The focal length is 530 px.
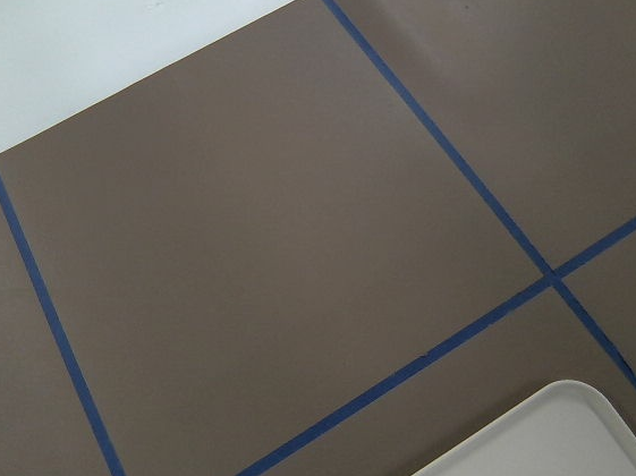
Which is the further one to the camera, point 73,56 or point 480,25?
point 73,56

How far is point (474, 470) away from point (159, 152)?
408 millimetres

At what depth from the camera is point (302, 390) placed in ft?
1.462

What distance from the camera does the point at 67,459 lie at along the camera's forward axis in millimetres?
437

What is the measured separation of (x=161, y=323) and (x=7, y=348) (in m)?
0.141

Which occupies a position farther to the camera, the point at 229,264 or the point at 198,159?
the point at 198,159

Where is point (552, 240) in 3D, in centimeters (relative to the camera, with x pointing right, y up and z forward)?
(21.2, -0.3, 47.7)

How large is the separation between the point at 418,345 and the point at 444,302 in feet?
0.147

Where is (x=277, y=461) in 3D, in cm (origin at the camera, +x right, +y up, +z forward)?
(-3.3, -18.2, 42.8)

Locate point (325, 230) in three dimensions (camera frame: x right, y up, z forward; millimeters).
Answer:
(7, 7, 494)

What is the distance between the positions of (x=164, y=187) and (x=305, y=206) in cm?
14.1

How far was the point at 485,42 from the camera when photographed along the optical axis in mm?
555

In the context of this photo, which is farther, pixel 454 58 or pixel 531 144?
pixel 454 58

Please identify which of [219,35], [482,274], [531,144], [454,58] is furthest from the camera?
[219,35]

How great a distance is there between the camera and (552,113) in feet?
1.709

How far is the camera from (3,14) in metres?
0.746

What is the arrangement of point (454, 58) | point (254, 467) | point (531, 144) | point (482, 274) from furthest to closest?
1. point (454, 58)
2. point (531, 144)
3. point (482, 274)
4. point (254, 467)

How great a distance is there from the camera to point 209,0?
0.730 meters

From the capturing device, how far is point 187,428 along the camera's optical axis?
0.441m

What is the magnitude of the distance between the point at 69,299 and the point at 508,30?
1.698ft

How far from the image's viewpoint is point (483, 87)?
536mm

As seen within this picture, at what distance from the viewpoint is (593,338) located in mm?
446

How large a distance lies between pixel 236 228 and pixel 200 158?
0.284 ft
